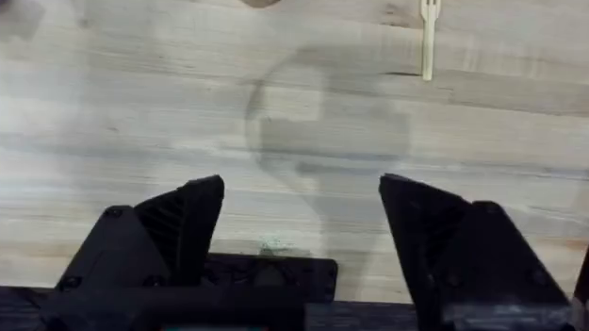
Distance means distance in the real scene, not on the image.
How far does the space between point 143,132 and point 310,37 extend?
0.25 metres

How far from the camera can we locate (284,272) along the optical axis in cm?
50.8

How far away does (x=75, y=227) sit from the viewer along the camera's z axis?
1.565ft

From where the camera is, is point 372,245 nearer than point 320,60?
No

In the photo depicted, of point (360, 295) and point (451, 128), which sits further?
point (360, 295)

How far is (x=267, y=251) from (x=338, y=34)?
0.31 m

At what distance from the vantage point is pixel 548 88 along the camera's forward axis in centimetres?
47.0

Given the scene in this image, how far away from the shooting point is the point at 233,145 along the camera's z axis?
18.20 inches

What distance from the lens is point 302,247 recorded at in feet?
1.66

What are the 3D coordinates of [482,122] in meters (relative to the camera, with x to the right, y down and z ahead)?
(0.261, -0.061, 0.476)

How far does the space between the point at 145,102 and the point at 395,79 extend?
326 mm

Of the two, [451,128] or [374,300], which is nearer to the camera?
[451,128]

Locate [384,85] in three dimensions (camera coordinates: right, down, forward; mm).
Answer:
(119, -107, 455)

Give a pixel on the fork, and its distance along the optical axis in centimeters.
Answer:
(428, 33), 44.1 centimeters

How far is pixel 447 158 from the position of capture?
1.594 ft

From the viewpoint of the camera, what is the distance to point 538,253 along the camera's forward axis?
1.766 feet

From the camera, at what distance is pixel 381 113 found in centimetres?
46.4

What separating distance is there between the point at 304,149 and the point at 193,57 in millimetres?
184
